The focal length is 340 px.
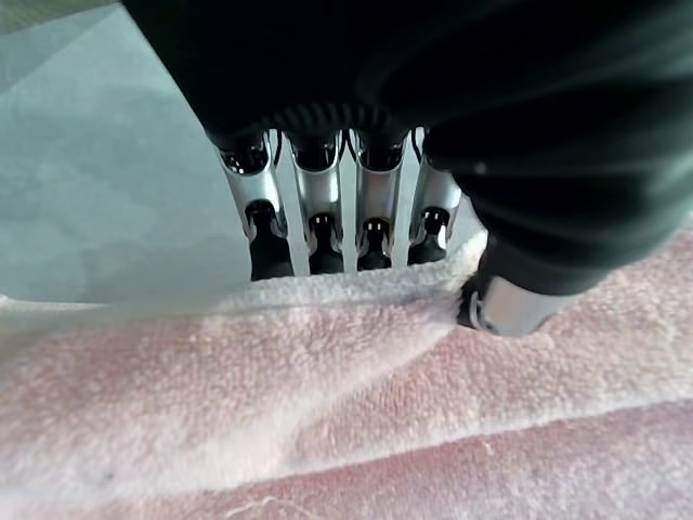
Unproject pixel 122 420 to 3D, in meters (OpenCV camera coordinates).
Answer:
(-0.081, 0.049, 0.119)

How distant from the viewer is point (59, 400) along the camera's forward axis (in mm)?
116

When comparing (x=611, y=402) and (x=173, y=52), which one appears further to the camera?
(x=611, y=402)

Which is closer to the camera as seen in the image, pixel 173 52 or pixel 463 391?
pixel 173 52

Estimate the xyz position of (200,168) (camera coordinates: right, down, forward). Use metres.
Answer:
(-0.086, -0.062, 0.190)

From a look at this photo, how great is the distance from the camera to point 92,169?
7.29 inches

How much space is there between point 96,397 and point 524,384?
0.499ft

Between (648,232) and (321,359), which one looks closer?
(648,232)

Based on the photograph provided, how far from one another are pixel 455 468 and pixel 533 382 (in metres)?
0.041

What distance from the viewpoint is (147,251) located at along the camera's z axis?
17.4cm

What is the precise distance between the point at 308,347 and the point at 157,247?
108 mm

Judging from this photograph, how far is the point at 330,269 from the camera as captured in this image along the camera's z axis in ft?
0.545

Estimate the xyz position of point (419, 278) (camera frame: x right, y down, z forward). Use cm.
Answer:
(2.4, 0.0, 12.3)

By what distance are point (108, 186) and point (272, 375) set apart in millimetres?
148

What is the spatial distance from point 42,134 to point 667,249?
1.049ft

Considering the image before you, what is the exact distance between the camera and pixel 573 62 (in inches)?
1.48

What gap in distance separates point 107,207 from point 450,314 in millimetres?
183

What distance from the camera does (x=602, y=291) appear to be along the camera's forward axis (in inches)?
5.71

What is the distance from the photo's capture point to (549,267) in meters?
0.066

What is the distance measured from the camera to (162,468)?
11.4cm

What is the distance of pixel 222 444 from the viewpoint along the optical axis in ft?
0.380
